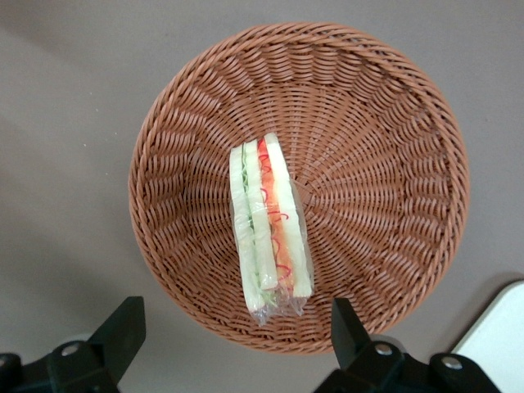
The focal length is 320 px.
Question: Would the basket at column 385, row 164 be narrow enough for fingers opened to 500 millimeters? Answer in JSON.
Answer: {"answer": true}

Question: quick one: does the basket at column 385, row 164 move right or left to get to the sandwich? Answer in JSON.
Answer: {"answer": "left"}

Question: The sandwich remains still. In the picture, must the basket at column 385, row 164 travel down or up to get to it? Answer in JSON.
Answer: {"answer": "down"}

